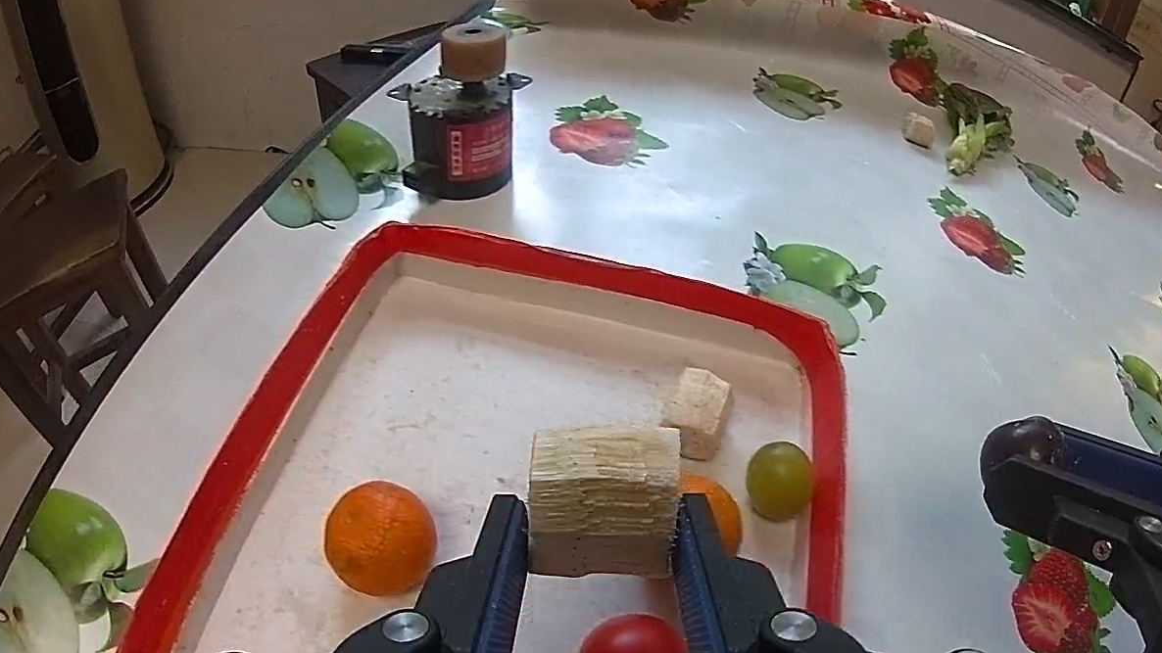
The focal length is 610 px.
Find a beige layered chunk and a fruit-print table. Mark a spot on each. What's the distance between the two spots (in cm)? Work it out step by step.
Beige layered chunk: pixel (604, 500), depth ≈ 10.5 cm
Fruit-print table: pixel (922, 322), depth ≈ 28.8 cm
Offset in the image plane ≈ 17.8 cm
Depth offset = 28.8 − 10.5 = 18.3 cm
Straight-line distance = √(offset in the image plane² + depth offset²) = √(17.8² + 18.3²) = 25.5 cm
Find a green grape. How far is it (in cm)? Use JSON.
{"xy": [780, 481], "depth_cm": 19.8}
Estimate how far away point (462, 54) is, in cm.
26.0
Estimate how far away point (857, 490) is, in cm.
22.2
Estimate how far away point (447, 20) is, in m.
1.256
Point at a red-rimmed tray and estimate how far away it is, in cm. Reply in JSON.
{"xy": [829, 420], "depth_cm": 21.7}
